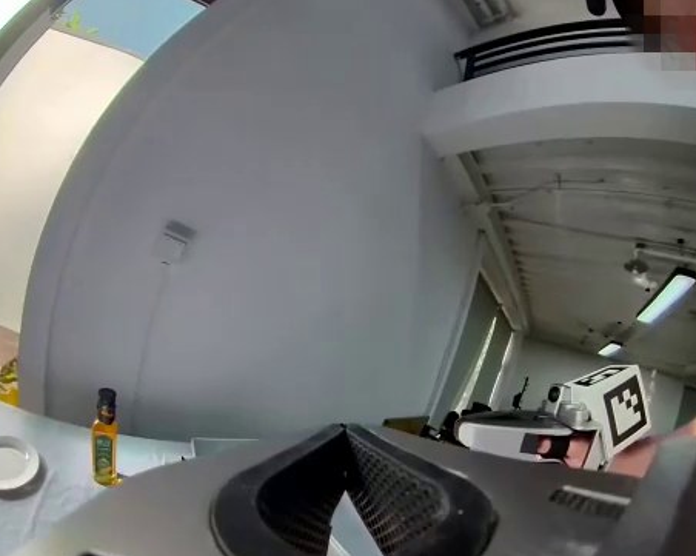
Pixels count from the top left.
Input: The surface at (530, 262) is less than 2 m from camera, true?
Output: no
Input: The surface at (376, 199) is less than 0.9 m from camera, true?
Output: no
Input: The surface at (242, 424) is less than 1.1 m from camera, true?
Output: yes
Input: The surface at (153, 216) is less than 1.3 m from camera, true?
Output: yes
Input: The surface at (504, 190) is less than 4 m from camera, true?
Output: yes
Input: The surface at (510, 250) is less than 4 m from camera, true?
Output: yes
